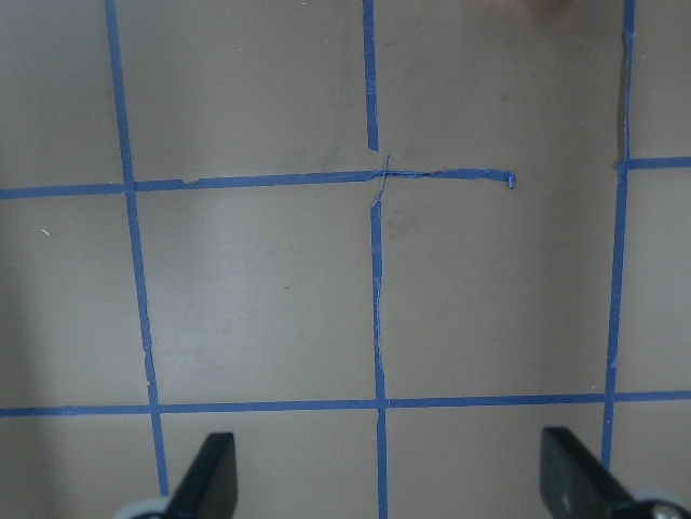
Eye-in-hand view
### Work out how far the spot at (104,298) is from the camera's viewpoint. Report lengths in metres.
I'd say 0.524 metres.

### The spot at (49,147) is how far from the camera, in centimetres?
Estimated at 49.7 centimetres.

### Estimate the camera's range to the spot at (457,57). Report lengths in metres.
The depth is 0.468 metres.

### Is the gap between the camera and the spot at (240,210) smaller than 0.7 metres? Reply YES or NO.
YES.

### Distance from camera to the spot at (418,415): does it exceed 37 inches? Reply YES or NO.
NO.

